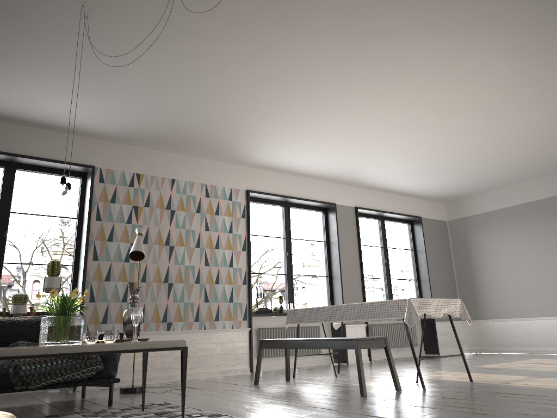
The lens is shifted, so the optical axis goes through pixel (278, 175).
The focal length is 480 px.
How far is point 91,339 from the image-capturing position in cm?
333

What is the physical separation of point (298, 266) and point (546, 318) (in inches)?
1526

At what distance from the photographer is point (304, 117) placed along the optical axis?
231 inches

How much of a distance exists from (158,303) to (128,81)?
113 inches

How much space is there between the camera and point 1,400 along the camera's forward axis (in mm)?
4682

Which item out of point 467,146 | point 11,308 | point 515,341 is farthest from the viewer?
point 515,341

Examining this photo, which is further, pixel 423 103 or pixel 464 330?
pixel 464 330

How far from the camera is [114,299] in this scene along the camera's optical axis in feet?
19.1

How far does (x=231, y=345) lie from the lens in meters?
6.56

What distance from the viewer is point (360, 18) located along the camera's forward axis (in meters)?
4.02

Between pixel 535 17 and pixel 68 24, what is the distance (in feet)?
12.9

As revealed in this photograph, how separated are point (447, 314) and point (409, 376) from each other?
0.95 m

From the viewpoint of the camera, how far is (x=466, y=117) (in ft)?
19.8

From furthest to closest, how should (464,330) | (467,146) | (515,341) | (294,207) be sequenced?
(464,330) > (515,341) > (294,207) > (467,146)

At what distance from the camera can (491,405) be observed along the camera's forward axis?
3.30m

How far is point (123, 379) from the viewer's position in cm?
564

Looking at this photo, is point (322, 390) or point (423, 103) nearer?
point (322, 390)

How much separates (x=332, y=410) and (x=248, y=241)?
3.90m

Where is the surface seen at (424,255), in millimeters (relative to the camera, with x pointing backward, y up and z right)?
(-9460, -1561, 2871)

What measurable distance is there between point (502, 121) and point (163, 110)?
427cm

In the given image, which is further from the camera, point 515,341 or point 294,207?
point 515,341

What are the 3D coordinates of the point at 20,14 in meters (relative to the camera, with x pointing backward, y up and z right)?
(-3.81, 1.28, -2.04)

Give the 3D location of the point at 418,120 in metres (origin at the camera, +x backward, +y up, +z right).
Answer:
(-6.07, 0.70, 1.77)
